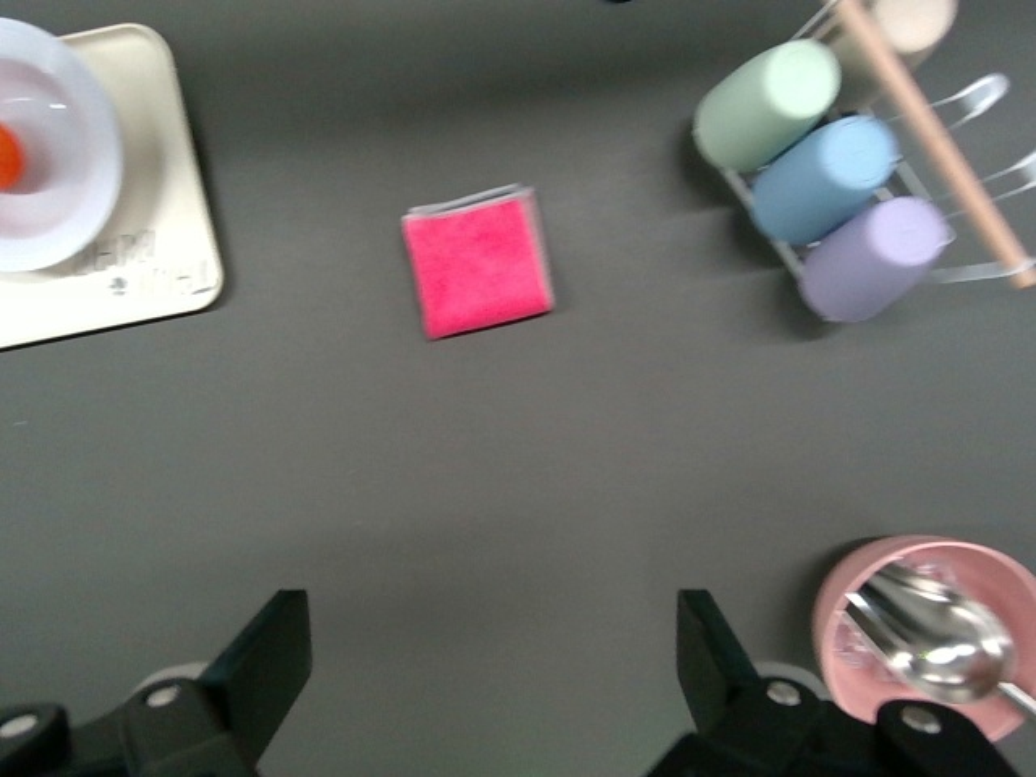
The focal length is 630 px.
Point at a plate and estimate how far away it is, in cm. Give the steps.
Location: (57, 146)
Edges: (61, 42), (61, 261)
Apparent span = 261 - 42 = 219 px
True span ~ 19.6 cm
Depth = focal length * true span / apparent span = 630 * 19.6 / 219 = 56.4 cm
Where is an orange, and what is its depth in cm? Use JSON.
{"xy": [8, 159], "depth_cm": 56.6}
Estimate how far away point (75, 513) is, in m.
0.637
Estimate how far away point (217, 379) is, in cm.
61.8
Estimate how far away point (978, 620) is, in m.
0.564
